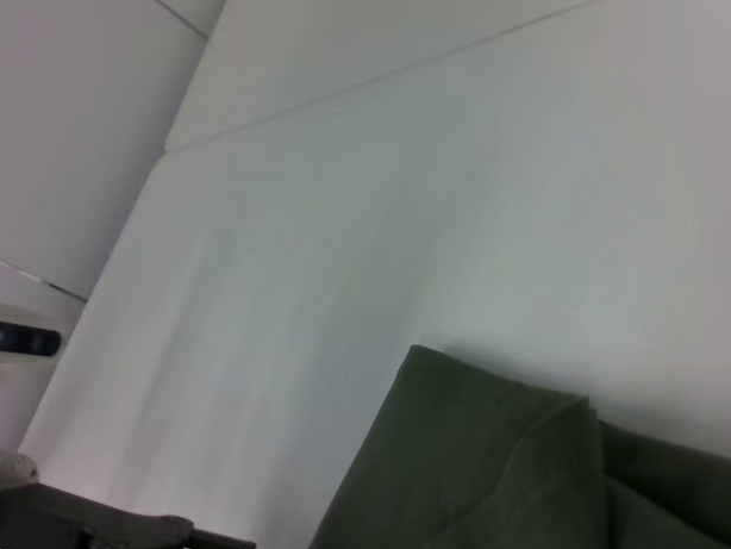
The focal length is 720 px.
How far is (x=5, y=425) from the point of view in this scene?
91.7 centimetres

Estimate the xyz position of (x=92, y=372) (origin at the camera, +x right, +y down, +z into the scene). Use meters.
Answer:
(-0.301, 0.108, 0.802)

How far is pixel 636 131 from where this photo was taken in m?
0.401

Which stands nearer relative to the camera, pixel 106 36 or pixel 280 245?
pixel 280 245

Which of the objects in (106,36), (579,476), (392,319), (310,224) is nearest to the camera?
(579,476)

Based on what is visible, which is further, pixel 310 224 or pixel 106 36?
pixel 106 36

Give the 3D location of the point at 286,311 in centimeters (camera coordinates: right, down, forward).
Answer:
(-6.3, 2.9, 57.3)

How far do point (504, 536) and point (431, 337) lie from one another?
0.143 m

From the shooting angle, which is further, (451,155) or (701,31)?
(451,155)

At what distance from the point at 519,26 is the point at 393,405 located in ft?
0.981

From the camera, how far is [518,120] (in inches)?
18.82

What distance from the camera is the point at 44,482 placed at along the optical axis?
755mm

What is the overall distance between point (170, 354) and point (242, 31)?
483 mm

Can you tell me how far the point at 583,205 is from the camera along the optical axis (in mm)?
403

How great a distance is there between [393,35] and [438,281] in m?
0.297

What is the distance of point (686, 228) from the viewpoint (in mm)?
351

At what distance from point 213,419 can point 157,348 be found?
0.534 feet

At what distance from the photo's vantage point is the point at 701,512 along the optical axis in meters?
0.267

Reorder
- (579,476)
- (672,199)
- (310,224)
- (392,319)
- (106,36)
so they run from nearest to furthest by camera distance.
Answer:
1. (579,476)
2. (672,199)
3. (392,319)
4. (310,224)
5. (106,36)

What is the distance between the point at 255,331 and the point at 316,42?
0.348m

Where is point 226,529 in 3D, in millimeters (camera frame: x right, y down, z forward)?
(-95, 176, 499)

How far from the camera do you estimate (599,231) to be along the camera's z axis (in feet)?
1.271

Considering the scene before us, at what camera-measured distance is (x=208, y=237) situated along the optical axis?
2.443ft
